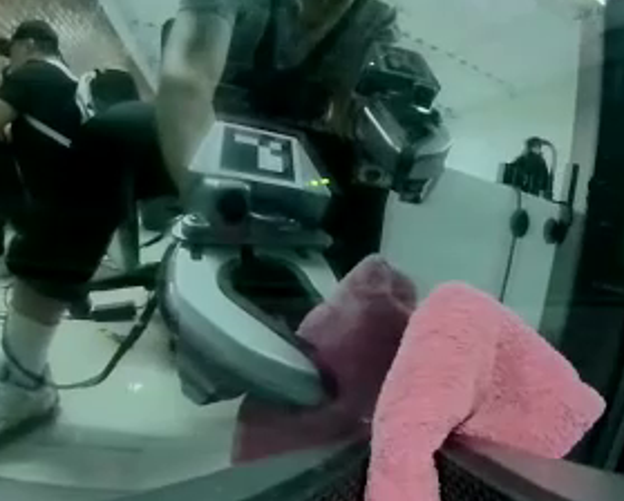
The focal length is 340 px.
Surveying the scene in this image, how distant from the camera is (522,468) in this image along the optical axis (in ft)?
0.195

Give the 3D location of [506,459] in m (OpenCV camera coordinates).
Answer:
(0.046, 0.053, 0.065)

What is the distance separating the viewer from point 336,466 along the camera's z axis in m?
0.077

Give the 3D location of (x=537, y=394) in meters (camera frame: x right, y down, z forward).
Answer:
(0.071, 0.047, 0.086)

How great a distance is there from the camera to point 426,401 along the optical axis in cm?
8.7

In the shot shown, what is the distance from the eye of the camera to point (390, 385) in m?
0.092

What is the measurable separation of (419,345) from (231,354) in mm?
75

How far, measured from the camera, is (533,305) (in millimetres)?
1053

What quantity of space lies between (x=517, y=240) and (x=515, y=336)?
3.623ft

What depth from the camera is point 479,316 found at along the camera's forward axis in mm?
96

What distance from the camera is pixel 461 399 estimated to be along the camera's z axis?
87 millimetres

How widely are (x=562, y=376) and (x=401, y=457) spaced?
60 mm

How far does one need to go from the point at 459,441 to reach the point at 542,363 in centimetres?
3.8

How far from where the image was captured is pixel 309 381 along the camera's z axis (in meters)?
0.132

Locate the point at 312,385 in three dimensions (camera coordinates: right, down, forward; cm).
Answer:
(-0.1, 5.4, 13.1)

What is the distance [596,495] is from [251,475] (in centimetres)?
7.5

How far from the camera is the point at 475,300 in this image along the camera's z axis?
0.319 ft
